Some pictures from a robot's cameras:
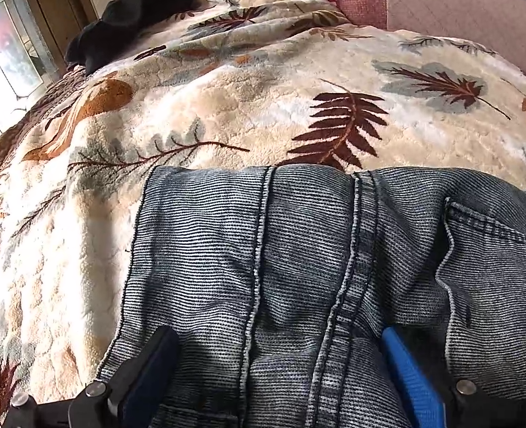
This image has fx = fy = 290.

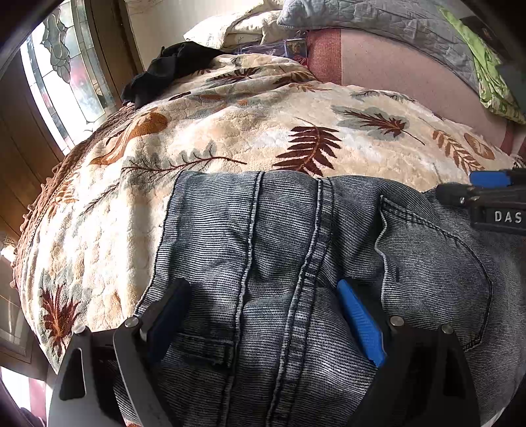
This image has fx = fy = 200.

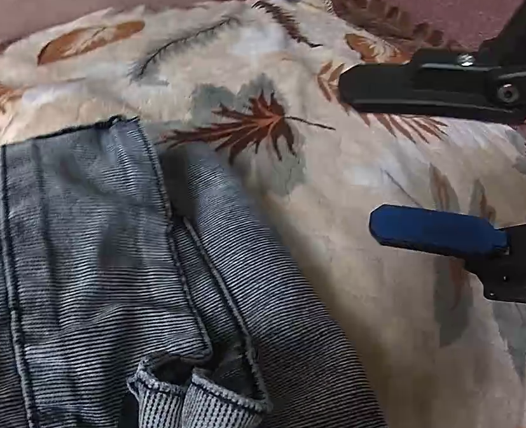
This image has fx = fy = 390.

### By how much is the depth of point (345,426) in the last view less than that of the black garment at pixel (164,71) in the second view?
27.9 cm.

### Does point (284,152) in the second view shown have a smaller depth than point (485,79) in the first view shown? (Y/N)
Y.

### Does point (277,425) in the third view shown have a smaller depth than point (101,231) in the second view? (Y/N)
Y.

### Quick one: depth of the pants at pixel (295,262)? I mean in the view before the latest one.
10.3 cm.

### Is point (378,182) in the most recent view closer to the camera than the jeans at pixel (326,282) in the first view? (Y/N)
N.

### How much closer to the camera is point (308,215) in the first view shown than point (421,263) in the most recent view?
9.4 cm.

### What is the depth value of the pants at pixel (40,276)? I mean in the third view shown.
11.1 cm.

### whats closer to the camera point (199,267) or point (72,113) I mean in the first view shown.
Point (199,267).

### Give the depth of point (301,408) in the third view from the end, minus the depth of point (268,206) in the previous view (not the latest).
-3.5 cm.

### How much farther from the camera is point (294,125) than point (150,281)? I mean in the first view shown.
9.6 cm.

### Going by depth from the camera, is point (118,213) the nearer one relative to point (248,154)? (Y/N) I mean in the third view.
Y.

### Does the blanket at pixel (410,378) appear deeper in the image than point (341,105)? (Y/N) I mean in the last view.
N.

